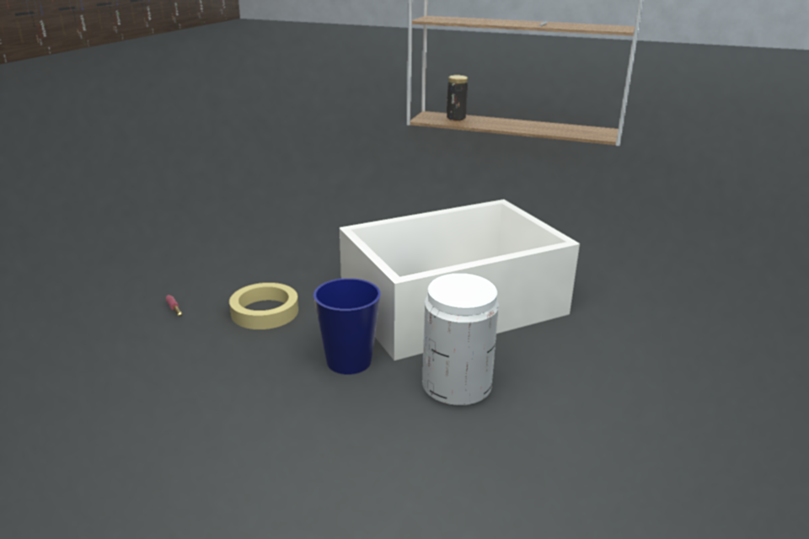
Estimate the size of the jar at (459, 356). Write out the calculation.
Real span ~ 16.1 cm
Edges: (457, 405), (463, 274)
Span in the image = sqrt((463 - 457)**2 + (405 - 274)**2) = 131 px
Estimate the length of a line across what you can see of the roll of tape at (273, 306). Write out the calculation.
Real span ~ 10.0 cm
Edges: (230, 306), (297, 306)
Span in the image = 297 - 230 = 67 px
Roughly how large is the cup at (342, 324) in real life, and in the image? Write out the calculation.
Real span ~ 12.7 cm
Edges: (336, 372), (349, 278)
Span in the image = sqrt((349 - 336)**2 + (372 - 278)**2) = 95 px
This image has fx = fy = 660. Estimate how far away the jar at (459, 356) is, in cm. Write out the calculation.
Distance from the camera = focal length * real span / span in the image = 660 * 16.1 / 131 = 81.1 cm
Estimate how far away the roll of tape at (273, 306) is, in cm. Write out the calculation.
Distance from the camera = focal length * real span / span in the image = 660 * 10.0 / 67 = 98.5 cm
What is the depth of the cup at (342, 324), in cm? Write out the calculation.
Distance from the camera = focal length * real span / span in the image = 660 * 12.7 / 95 = 88.2 cm
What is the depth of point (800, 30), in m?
3.558
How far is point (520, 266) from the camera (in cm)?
94.4
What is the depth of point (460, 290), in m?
0.791
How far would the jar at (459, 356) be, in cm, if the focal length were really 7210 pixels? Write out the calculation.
Distance from the camera = focal length * real span / span in the image = 7210 * 16.1 / 131 = 886.1 cm
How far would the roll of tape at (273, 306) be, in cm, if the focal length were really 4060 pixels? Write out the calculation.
Distance from the camera = focal length * real span / span in the image = 4060 * 10.0 / 67 = 606.0 cm
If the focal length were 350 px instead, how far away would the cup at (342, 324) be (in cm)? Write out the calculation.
Distance from the camera = focal length * real span / span in the image = 350 * 12.7 / 95 = 46.8 cm
